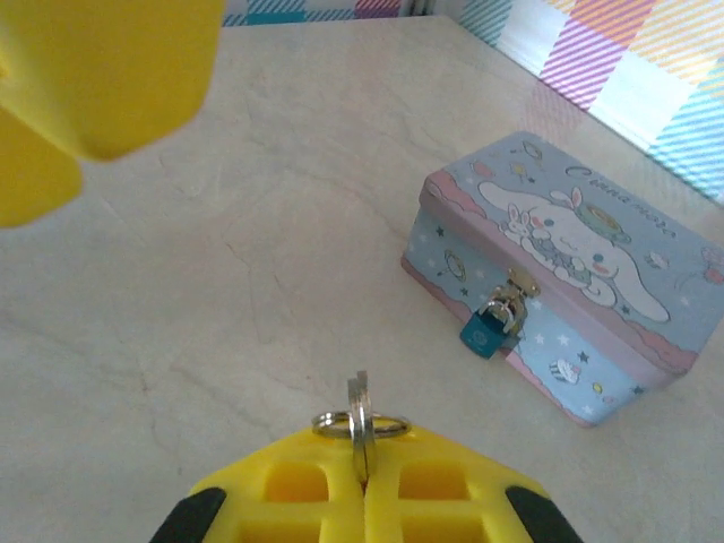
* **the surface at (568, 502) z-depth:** 24 centimetres
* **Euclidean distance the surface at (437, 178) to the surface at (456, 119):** 24 centimetres
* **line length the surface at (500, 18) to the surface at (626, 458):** 59 centimetres
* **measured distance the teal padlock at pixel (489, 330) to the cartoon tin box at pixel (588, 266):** 7 centimetres
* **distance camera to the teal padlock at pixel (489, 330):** 27 centimetres
